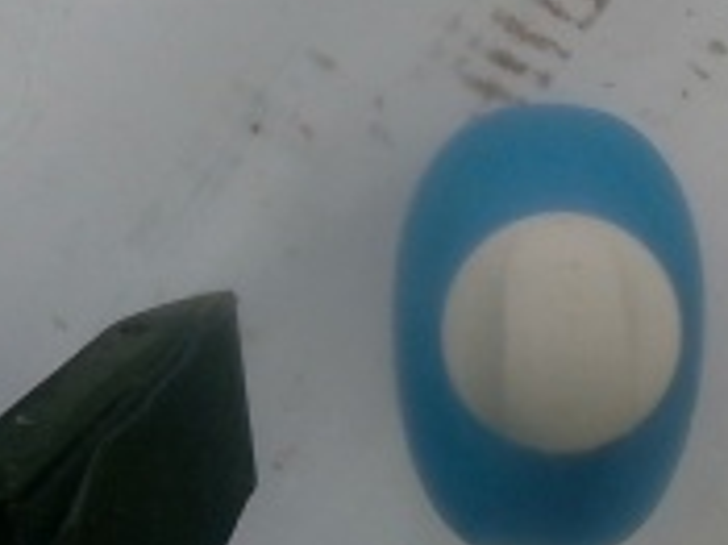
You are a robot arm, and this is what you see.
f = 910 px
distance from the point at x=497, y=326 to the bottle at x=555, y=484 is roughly 3.2 centimetres
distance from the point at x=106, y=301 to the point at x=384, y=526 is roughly 12.2 centimetres
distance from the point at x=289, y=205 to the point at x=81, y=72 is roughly 8.1 centimetres
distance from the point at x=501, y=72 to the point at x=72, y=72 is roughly 14.3 centimetres
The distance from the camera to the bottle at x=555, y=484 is 13.2 centimetres.
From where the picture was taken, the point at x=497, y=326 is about 11.5 centimetres away.
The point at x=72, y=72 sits 32.3 centimetres from the camera.
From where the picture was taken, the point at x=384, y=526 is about 31.8 centimetres away.
